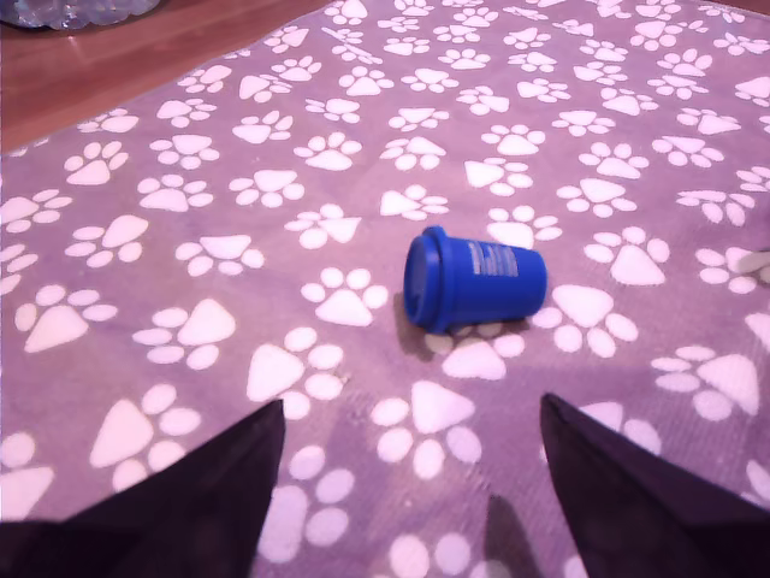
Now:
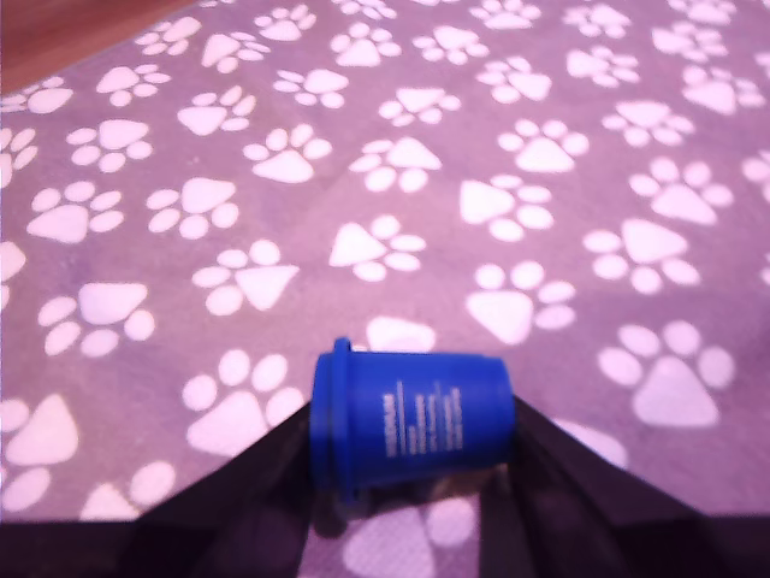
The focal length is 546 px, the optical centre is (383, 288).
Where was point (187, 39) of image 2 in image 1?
[221, 80]
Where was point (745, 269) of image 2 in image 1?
[665, 199]
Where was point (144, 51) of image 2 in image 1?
[187, 90]
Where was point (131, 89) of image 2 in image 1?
[187, 115]
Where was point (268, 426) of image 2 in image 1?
[368, 308]
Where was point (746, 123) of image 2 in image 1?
[649, 119]
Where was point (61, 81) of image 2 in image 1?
[125, 111]
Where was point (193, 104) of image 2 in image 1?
[242, 123]
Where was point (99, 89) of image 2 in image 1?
[160, 116]
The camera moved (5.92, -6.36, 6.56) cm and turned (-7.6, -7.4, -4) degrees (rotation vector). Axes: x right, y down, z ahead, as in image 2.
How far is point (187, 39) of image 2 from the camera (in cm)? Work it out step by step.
In image 1: (221, 80)
Lens distortion: small
With the camera's turn undone = (221, 80) rotated by (7.6, 7.4, 4) degrees = (305, -9)
Shift in x = 305 − 187 = 118 px
Pixels from centre = 305 − 383 = -78 px
Depth = (focal length × move right − pixels from centre × move ahead) / shift = (546 × 5.92 − (-78) × 6.56) / 118 = (3232.32 − (-511.68)) / 118 = 3744 / 118 = 31.7 cm
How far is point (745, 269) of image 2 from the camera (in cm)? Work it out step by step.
In image 1: (665, 199)
Lens distortion: small
With the camera's turn undone = (665, 199) rotated by (7.6, 7.4, 4) degrees = (781, 137)
Shift in y = 137 − 269 = -132 px
Pixels from centre = 137 − 288 = -151 px
Depth = (focal length × move down − pixels from centre × move ahead) / shift = (546 × (-6.36) − (-151) × 6.56) / (-132) = (-3472.56 − (-990.56)) / (-132) = -2482 / (-132) = 18.8 cm
